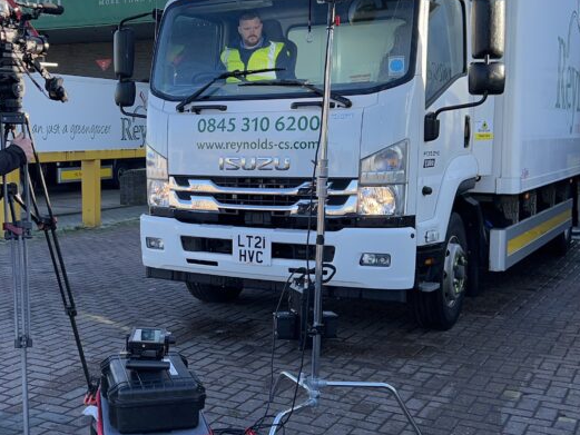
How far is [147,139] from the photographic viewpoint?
6.36 metres

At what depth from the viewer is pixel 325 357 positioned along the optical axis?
6.00 m

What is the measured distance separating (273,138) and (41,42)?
2.07m

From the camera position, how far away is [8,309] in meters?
7.27

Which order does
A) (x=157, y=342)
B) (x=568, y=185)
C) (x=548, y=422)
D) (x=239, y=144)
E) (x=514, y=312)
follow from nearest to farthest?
1. (x=157, y=342)
2. (x=548, y=422)
3. (x=239, y=144)
4. (x=514, y=312)
5. (x=568, y=185)

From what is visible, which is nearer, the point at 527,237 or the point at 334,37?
the point at 334,37

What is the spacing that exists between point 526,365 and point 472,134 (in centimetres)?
187

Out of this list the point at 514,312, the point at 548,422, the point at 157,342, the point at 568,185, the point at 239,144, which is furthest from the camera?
the point at 568,185

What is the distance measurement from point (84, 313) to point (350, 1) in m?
3.57

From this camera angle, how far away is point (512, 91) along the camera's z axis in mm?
6890

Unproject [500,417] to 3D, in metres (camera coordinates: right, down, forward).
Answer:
(1.19, 1.15, 4.85)

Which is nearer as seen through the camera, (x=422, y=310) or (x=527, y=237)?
(x=422, y=310)

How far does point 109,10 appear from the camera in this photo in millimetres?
22418

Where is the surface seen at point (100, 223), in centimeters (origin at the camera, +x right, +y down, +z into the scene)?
(-334, 10, 1405)

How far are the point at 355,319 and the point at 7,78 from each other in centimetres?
427

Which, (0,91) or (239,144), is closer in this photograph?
(0,91)

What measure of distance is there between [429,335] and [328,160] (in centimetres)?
195

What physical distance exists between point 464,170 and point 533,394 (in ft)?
6.12

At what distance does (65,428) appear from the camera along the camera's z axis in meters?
4.35

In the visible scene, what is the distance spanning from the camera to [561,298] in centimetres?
840

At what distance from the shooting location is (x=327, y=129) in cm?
510

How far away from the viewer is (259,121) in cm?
568

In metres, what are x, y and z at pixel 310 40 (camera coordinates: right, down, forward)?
(0.14, -1.27, 5.83)
